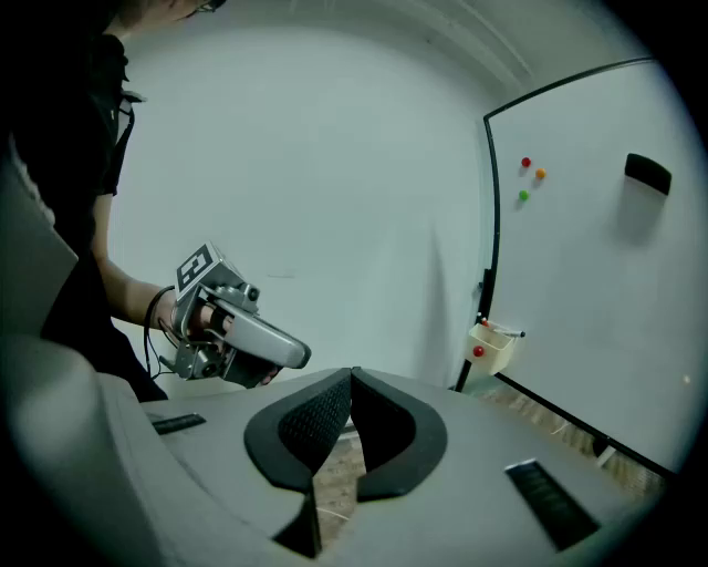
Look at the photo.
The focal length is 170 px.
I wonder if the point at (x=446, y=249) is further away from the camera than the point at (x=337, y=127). yes
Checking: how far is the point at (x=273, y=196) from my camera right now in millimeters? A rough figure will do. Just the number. 604
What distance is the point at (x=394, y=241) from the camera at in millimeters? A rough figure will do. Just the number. 807
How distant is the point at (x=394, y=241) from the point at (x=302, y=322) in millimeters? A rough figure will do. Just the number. 582
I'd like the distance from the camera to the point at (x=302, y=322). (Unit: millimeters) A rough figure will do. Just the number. 712
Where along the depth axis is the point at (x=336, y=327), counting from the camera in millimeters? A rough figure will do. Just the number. 769
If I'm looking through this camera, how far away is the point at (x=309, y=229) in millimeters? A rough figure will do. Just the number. 671
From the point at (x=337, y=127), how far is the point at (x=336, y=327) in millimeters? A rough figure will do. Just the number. 960
